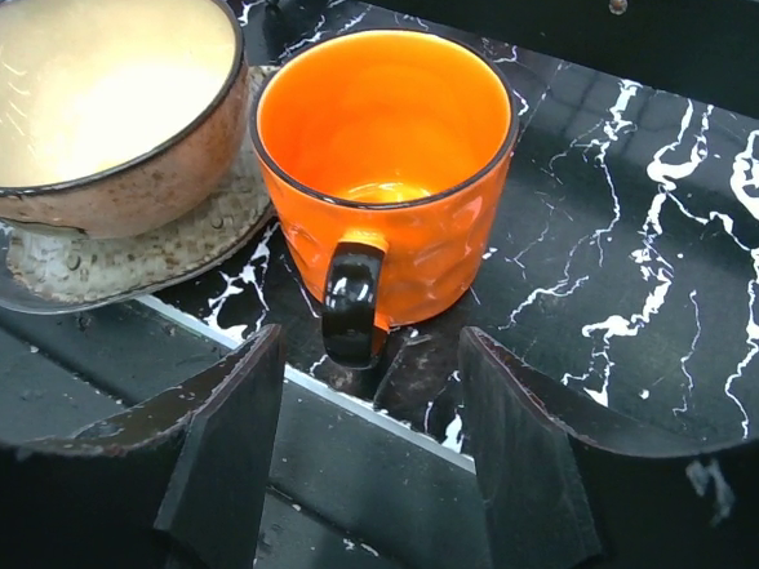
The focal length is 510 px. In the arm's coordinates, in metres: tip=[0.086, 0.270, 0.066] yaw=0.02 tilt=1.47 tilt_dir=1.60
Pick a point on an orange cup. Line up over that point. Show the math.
Orange cup: at (385, 154)
Where the gripper would land: (370, 341)
Gap right in the picture ≈ 0.004 m
Gap up in the picture ≈ 0.106 m
Picture right, in the arm's axes = (cos(yaw), sin(yaw)) = (cos(0.02), sin(0.02)) = (1.000, 0.020)
Picture up, in the arm's axes = (-sin(yaw), cos(yaw)) = (-0.020, 1.000)
Move = gap right × picture right + gap up × picture up = 0.004 × (1.000, 0.020) + 0.106 × (-0.020, 1.000) = (0.002, 0.106) m
Goal = tip + move = (0.086, 0.270) + (0.002, 0.106) = (0.088, 0.376) m
Distance to move = √(0.002² + 0.106²) = 0.106 m
Lined up already (within 0.02 m)? 0.106 ≥ 0.02, so no
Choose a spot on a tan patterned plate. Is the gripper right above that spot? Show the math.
Tan patterned plate: at (115, 263)
Where the gripper would land: (370, 341)
Gap right in the picture ≈ -0.121 m
Gap up in the picture ≈ 0.066 m
Picture right, in the arm's axes = (cos(yaw), sin(yaw)) = (cos(0.02), sin(0.02)) = (1.000, 0.020)
Picture up, in the arm's axes = (-sin(yaw), cos(yaw)) = (-0.020, 1.000)
Move = gap right × picture right + gap up × picture up = -0.121 × (1.000, 0.020) + 0.066 × (-0.020, 1.000) = (-0.122, 0.064) m
Goal = tip + move = (0.086, 0.270) + (-0.122, 0.064) = (-0.036, 0.334) m
Distance to move = √((-0.122)² + 0.064²) = 0.138 m
Lined up (within 0.02 m)? 0.138 ≥ 0.02, so no
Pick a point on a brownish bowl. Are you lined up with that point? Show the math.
Brownish bowl: at (89, 83)
Where the gripper would land: (370, 341)
Gap right in the picture ≈ -0.137 m
Gap up in the picture ≈ 0.146 m
Picture right, in the arm's axes = (cos(yaw), sin(yaw)) = (cos(0.02), sin(0.02)) = (1.000, 0.020)
Picture up, in the arm's axes = (-sin(yaw), cos(yaw)) = (-0.020, 1.000)
Move = gap right × picture right + gap up × picture up = -0.137 × (1.000, 0.020) + 0.146 × (-0.020, 1.000) = (-0.140, 0.143) m
Goal = tip + move = (0.086, 0.270) + (-0.140, 0.143) = (-0.054, 0.413) m
Distance to move = √((-0.140)² + 0.143²) = 0.200 m
Lined up (within 0.02 m)? 0.200 ≥ 0.02, so no
